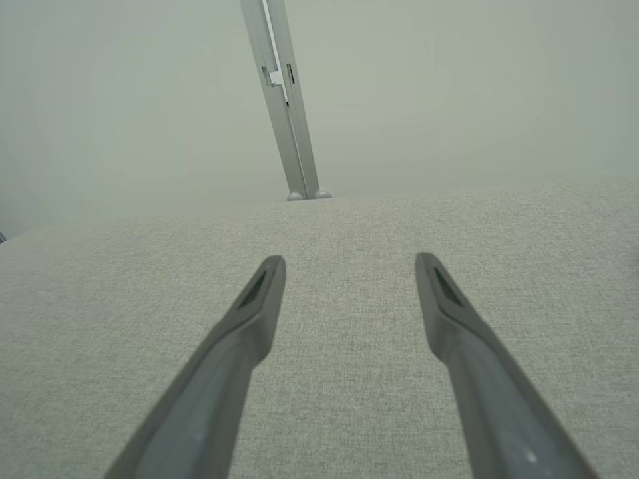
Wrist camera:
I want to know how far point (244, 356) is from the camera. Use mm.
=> 78 mm.
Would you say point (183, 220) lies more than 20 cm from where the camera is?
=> Yes.
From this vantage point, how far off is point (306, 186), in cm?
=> 76.2 cm.
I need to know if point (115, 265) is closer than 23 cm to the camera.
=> No.
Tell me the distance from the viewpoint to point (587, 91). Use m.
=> 0.546 m.
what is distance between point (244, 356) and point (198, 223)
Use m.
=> 0.372 m.
